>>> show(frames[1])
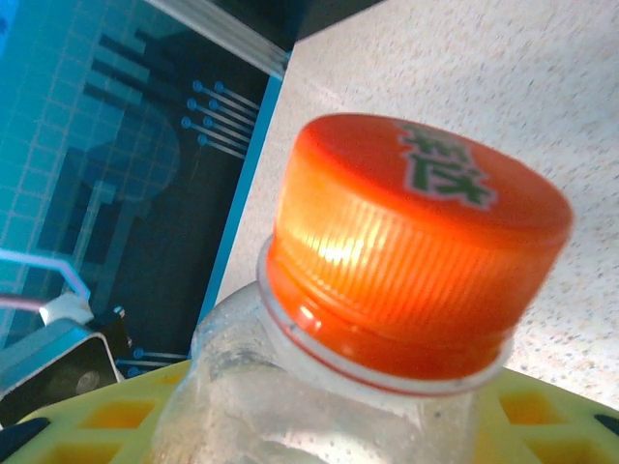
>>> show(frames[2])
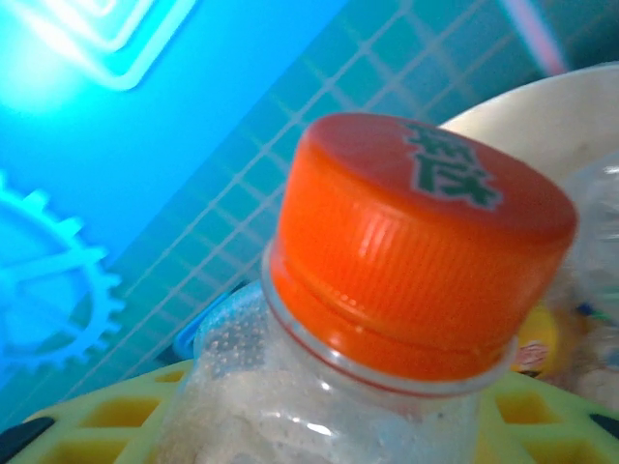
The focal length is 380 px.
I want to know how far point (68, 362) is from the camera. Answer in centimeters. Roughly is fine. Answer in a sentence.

The camera is 46 centimeters from point (68, 362).

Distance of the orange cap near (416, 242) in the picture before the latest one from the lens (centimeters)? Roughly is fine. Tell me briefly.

Roughly 5 centimeters.

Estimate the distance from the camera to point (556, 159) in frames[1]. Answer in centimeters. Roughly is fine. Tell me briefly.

Around 31 centimeters.

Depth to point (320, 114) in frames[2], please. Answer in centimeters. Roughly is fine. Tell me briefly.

Estimated at 31 centimeters.

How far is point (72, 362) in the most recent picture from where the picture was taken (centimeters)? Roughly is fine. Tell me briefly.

About 46 centimeters.

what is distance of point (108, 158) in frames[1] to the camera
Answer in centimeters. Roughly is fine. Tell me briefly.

Roughly 64 centimeters from the viewpoint.

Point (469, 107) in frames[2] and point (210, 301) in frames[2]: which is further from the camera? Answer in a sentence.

I'd go with point (210, 301) in frames[2].

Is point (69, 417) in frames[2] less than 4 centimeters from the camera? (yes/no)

no

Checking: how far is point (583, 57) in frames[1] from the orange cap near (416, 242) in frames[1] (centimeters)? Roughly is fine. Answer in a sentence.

I'd say 37 centimeters.

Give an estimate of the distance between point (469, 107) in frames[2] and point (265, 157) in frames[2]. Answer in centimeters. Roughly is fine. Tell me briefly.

Around 17 centimeters.

